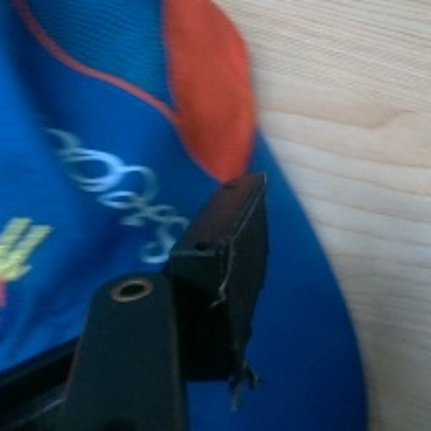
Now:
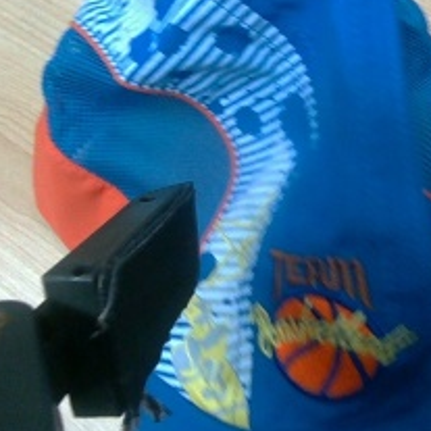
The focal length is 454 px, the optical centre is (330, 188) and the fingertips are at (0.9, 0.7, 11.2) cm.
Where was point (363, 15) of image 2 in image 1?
out of view
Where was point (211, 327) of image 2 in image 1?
out of view
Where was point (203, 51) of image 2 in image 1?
out of view
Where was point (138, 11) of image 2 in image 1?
out of view
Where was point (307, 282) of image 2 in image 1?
out of view
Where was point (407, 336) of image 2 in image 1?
[33, 230]
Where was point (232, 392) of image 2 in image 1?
out of view
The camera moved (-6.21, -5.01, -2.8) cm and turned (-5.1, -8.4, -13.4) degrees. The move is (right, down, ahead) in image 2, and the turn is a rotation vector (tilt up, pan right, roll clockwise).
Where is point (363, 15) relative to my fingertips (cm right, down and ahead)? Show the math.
In image 1: out of view, so can't triangulate
Estimated depth ~ 12.2 cm
Right of the camera = (x - centre x) * depth / focal length = (363 - 330) * 12.2 / 454 = 0.9 cm
Down from the camera = (y - centre y) * depth / focal length = (15 - 188) * 12.2 / 454 = -4.6 cm
Offset = (right, down, depth) - fingertips = (0.9, -4.6, 12.2) - (0.9, 0.7, 11.2) = (0.0, -5.3, 1.0) cm
Between the fingers? no
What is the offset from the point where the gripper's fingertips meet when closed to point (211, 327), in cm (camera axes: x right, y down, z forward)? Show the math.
In image 1: out of view, so can't triangulate
Estimated depth ~ 14.5 cm
Right of the camera = (x - centre x) * depth / focal length = (211 - 330) * 14.5 / 454 = -3.8 cm
Down from the camera = (y - centre y) * depth / focal length = (327 - 188) * 14.5 / 454 = 4.4 cm
Offset = (right, down, depth) - fingertips = (-3.8, 4.4, 14.5) - (0.9, 0.7, 11.2) = (-4.7, 3.7, 3.3) cm
Between the fingers? no
